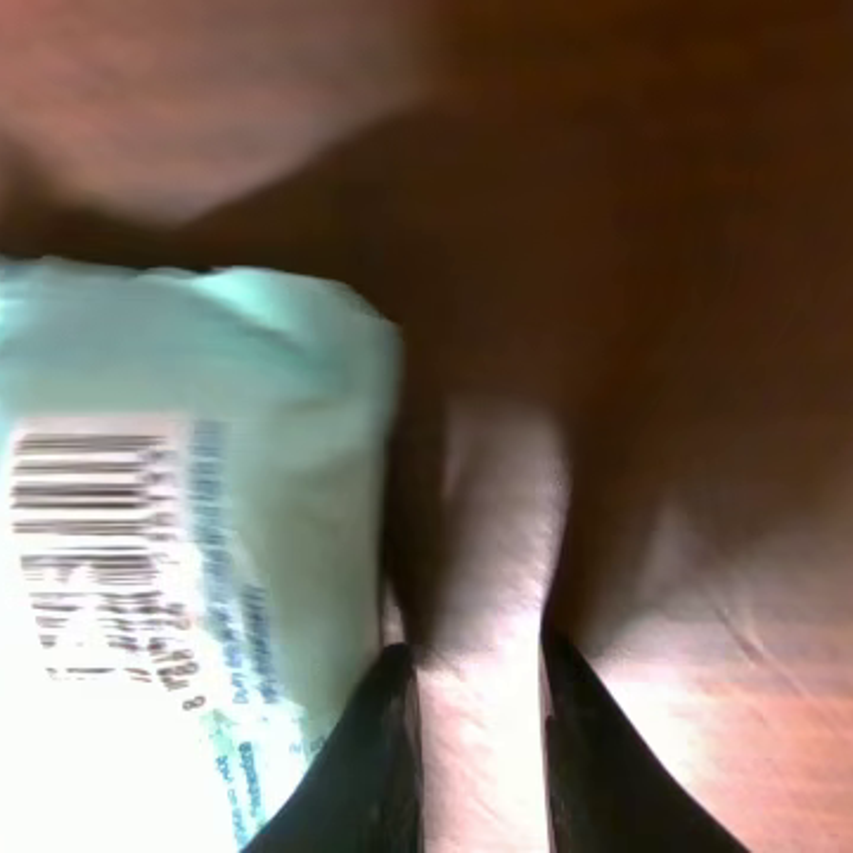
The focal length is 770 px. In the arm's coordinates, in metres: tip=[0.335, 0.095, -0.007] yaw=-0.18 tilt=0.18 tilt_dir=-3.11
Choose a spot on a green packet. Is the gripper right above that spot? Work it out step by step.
Green packet: at (41, 451)
Spot straight below the gripper: (459, 671)
Gap right in the image ≈ -0.036 m
Gap up in the image ≈ 0.040 m
Image right, in the arm's axes = (cos(yaw), sin(yaw)) = (cos(-0.18), sin(-0.18)) = (0.984, -0.179)
Image up, in the arm's axes = (-sin(yaw), cos(yaw)) = (0.179, 0.984)
Move = gap right × image right + gap up × image up = -0.036 × (0.984, -0.179) + 0.040 × (0.179, 0.984) = (-0.028, 0.046) m
Goal = tip + move = (0.335, 0.095) + (-0.028, 0.046) = (0.307, 0.141) m
Length of the move = √((-0.028)² + 0.046²) = 0.054 m
Lined up (within 0.02 m)? 0.054 ≥ 0.02, so no
